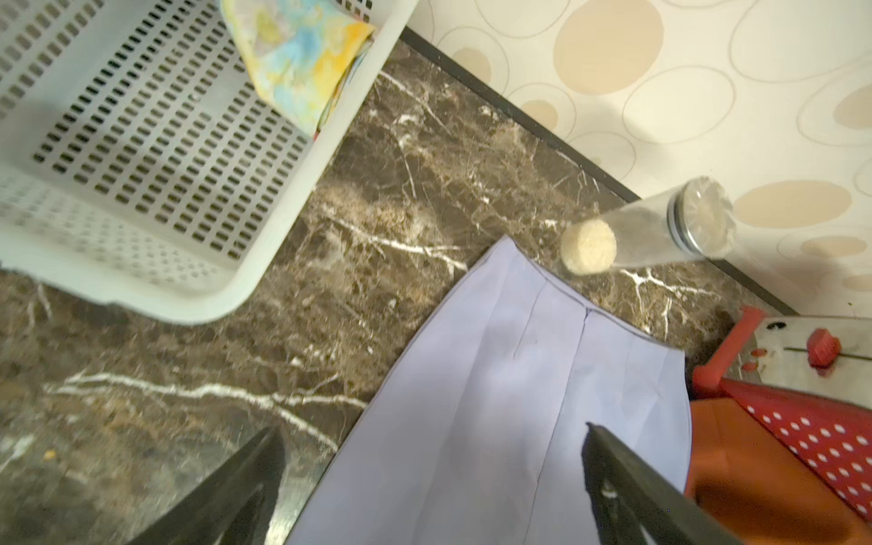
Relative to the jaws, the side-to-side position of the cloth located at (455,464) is 1in to the right.
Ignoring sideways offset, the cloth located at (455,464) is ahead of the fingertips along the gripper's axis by 6in.
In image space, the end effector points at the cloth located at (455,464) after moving down.
